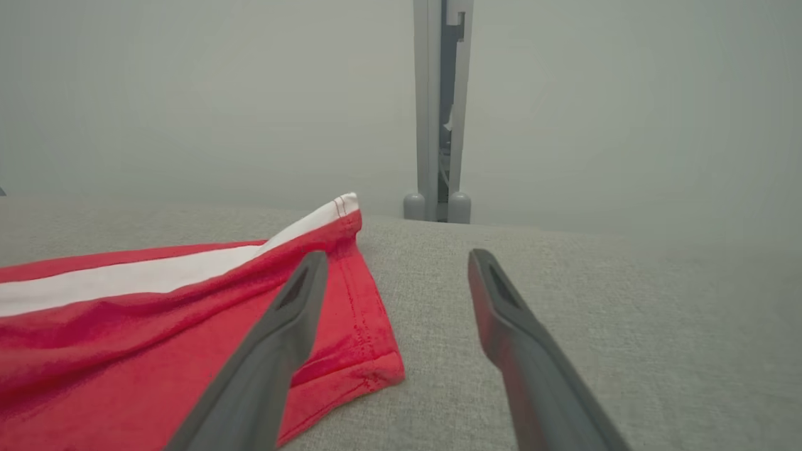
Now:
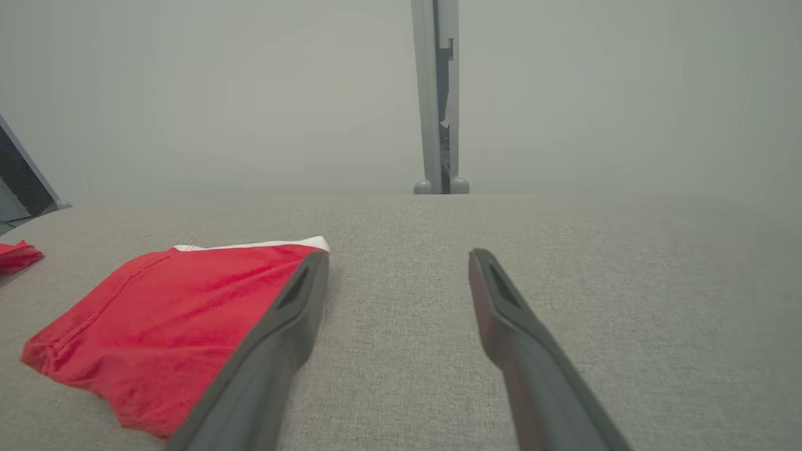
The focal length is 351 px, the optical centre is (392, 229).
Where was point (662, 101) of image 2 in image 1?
[726, 116]
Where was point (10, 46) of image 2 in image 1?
out of view
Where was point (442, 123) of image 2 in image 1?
[444, 124]
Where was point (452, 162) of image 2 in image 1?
[452, 172]
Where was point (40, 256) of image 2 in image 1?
out of view
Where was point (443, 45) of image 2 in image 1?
[452, 20]
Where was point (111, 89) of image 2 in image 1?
[40, 53]
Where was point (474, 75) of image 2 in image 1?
[488, 64]
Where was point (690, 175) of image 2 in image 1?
[746, 213]
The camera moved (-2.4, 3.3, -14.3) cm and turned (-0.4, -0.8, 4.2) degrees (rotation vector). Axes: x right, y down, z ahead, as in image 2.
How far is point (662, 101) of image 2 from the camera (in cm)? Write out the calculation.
In image 1: (726, 116)
Lens distortion: too large to triangulate
Estimated depth ≈ 58.5 cm
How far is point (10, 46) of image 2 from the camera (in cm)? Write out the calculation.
In image 1: out of view, so can't triangulate
Estimated depth ≈ 67.8 cm
